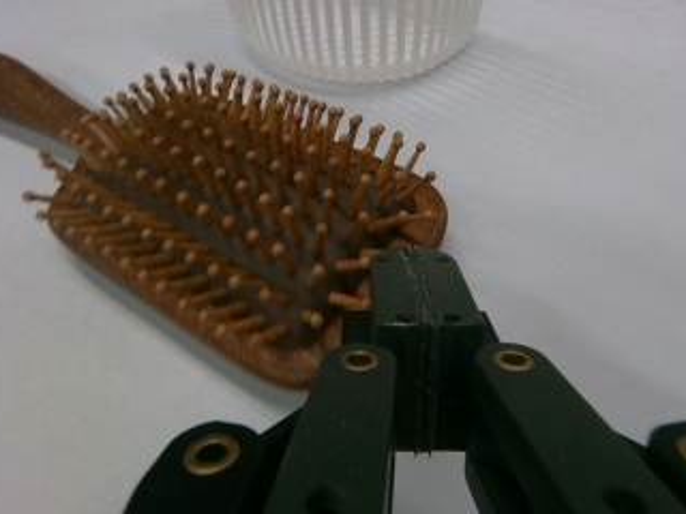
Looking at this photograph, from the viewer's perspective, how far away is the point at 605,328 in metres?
0.133

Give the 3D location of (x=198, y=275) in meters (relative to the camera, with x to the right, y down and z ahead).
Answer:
(-0.036, 0.005, 0.120)

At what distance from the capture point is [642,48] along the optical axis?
0.216 metres

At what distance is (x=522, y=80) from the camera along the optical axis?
0.683ft

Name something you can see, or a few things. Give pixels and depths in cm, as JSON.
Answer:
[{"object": "hairbrush", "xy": [228, 228], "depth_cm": 11.9}]

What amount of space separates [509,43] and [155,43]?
0.185m

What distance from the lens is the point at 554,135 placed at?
0.605 feet

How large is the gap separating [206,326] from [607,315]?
11.4 cm

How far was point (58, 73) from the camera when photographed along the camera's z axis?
0.243 metres

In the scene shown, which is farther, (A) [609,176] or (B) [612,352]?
(A) [609,176]

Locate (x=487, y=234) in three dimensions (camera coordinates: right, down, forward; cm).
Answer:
(5.0, -0.8, 15.8)

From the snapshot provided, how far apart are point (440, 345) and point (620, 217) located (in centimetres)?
11.9

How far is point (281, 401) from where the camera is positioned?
124 millimetres

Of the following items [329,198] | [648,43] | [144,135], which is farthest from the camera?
[648,43]

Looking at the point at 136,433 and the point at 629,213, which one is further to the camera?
the point at 629,213

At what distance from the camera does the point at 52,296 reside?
0.522 ft

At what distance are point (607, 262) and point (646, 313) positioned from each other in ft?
0.066

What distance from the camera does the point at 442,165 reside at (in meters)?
0.180
